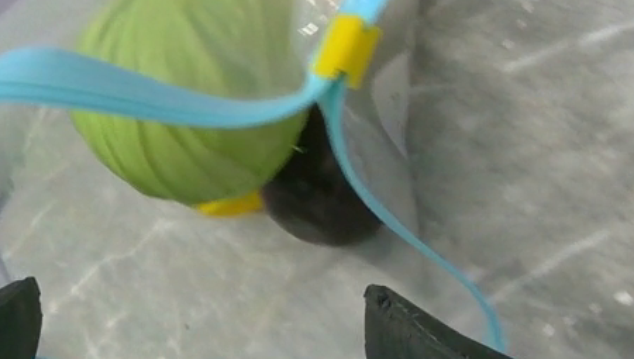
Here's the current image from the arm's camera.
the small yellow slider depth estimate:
0.138 metres
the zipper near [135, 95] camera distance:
0.125 metres
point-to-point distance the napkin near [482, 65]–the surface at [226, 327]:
napkin not found
